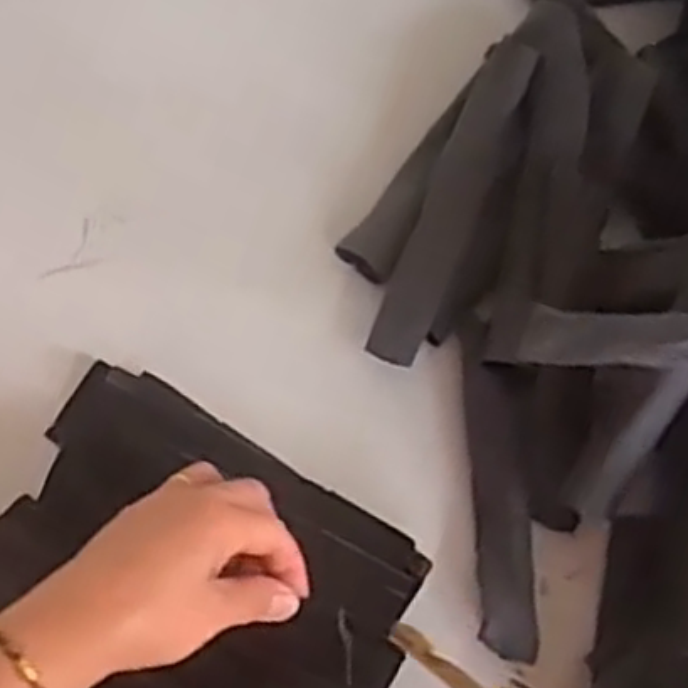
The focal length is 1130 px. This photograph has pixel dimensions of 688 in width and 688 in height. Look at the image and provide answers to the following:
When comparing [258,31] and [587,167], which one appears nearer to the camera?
[587,167]

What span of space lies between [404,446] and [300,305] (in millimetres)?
99

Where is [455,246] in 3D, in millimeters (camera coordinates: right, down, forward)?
(60, -53, 628)

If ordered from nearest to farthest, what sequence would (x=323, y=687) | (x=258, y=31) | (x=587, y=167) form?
1. (x=323, y=687)
2. (x=587, y=167)
3. (x=258, y=31)

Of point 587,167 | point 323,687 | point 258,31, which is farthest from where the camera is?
point 258,31

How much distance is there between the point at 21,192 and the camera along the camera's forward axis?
64.6 cm

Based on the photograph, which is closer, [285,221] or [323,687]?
[323,687]

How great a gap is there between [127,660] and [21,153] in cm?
32.6

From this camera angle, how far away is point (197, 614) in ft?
1.573

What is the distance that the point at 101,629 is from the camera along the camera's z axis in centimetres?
44.5

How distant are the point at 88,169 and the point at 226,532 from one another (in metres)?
0.268

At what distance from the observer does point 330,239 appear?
65.5 centimetres

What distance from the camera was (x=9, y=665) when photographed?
0.424 metres

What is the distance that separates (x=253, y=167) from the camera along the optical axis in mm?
665

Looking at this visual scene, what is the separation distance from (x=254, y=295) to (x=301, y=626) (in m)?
0.195

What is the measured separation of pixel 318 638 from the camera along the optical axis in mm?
544

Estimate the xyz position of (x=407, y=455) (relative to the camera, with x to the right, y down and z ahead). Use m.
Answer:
(0.035, 0.062, 0.632)

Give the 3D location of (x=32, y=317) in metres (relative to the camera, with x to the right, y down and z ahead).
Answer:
(-0.175, -0.015, 0.626)

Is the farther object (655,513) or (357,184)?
(357,184)

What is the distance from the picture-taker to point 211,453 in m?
0.600

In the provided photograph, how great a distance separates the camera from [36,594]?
1.500 ft

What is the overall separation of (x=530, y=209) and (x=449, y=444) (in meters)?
0.135

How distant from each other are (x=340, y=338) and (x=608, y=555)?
189 mm
